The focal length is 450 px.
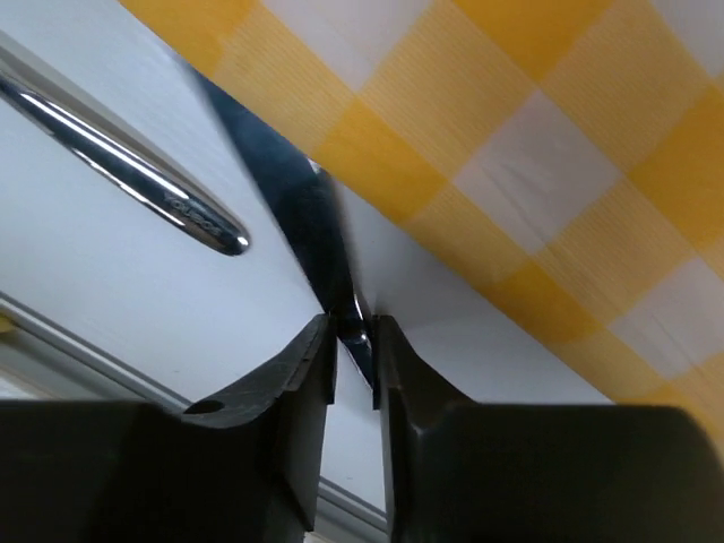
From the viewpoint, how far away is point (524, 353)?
145 mm

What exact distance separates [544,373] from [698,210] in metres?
0.073

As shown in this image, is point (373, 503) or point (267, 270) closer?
point (267, 270)

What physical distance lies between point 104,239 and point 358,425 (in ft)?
0.387

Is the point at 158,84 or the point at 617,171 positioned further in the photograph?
the point at 158,84

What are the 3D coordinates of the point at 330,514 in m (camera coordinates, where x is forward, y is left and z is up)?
(0.230, 0.022, -0.128)

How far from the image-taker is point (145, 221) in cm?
14.2

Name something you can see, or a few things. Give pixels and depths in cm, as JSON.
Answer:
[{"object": "knife", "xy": [289, 187], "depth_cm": 12.2}]

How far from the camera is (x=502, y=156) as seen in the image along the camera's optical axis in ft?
0.307

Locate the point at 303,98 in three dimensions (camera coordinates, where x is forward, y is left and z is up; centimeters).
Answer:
(9.3, 1.4, 3.6)

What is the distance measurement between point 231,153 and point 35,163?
6.7 centimetres

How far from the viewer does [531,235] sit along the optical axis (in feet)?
0.326

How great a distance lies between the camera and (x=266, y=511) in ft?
0.220

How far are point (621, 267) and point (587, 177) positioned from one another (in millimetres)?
23

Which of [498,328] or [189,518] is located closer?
[189,518]

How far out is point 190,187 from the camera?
0.132 metres

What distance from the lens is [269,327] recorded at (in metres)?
0.160

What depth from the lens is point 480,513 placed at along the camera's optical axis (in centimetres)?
2.9
